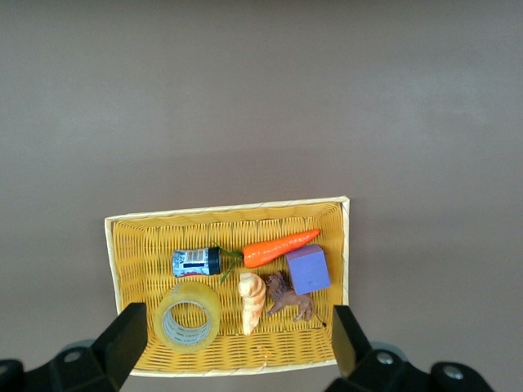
1. To drag the tray located at (230, 211) across to the tape located at (188, 291), does it go up or down in the image? Format: JSON
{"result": "down"}
2. Is the gripper located right or left of the tape located at (188, 291) in the camera view? Format: JSON
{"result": "right"}
3. Will the fingertips go beyond the tape located at (188, 291) if the gripper is pushed forward 800mm? Format: JSON
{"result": true}
4. Looking at the picture, are the fingertips to the right or to the left of the tray located at (230, 211)? Format: JSON
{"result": "right"}
